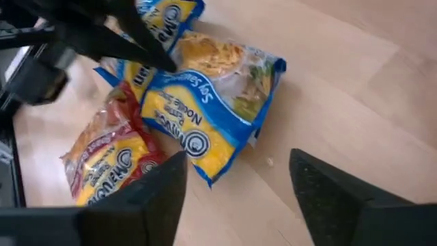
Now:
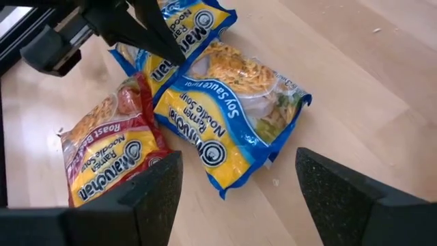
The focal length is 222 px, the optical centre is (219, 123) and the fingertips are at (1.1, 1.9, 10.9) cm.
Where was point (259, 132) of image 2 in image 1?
[237, 112]
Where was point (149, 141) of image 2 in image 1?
[140, 147]
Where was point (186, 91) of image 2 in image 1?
[164, 88]
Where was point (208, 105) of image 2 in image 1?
[183, 96]
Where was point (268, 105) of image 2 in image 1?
[242, 81]
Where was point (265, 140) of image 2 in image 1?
[245, 118]
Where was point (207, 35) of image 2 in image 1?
[178, 28]
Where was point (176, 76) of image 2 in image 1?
[156, 76]
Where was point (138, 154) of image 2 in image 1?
[130, 161]
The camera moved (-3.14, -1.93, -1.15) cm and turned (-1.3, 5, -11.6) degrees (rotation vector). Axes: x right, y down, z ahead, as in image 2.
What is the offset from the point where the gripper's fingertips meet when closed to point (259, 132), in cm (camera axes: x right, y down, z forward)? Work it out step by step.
Same point in image 1: (237, 112)
Lens distortion: small
Without the rotation = (237, 112) rotated by (1.3, -5, 11.6) degrees = (220, 109)
Disparity in x = 220 - 259 = -39 px
Pixels from centre = 220 - 219 = 1 px
Depth = (focal length * move right - pixels from centre * move ahead) / disparity = (222 * (-3.14) - 1 * (-1.15)) / (-39) = (-697.08 - (-1.15)) / (-39) = -695.93 / (-39) = 17.8 cm
Right of the camera = (x - centre x) * depth / focal length = (259 - 219) * 17.8 / 222 = 3.2 cm
Down from the camera = (y - centre y) * depth / focal length = (132 - 123) * 17.8 / 222 = 0.7 cm
Offset = (right, down, depth) - fingertips = (3.2, 0.7, 17.8) - (1.1, 1.9, 10.9) = (2.1, -1.2, 6.9) cm
Would closing now pinch that exact spot? no
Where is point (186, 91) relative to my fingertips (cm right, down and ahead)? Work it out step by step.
Same point in image 1: (164, 88)
Lens distortion: small
Without the rotation = (164, 88) rotated by (1.3, -5, 11.6) degrees = (152, 69)
Disparity in x = 152 - 186 = -34 px
Pixels from centre = 152 - 219 = -67 px
Depth = (focal length * move right - pixels from centre * move ahead) / disparity = (222 * (-3.14) - (-67) * (-1.15)) / (-34) = (-697.08 - 77.05) / (-34) = -774.13 / (-34) = 22.8 cm
Right of the camera = (x - centre x) * depth / focal length = (186 - 219) * 22.8 / 222 = -3.4 cm
Down from the camera = (y - centre y) * depth / focal length = (91 - 123) * 22.8 / 222 = -3.3 cm
Offset = (right, down, depth) - fingertips = (-3.4, -3.3, 22.8) - (1.1, 1.9, 10.9) = (-4.5, -5.2, 11.9) cm
Would closing now pinch that exact spot? no
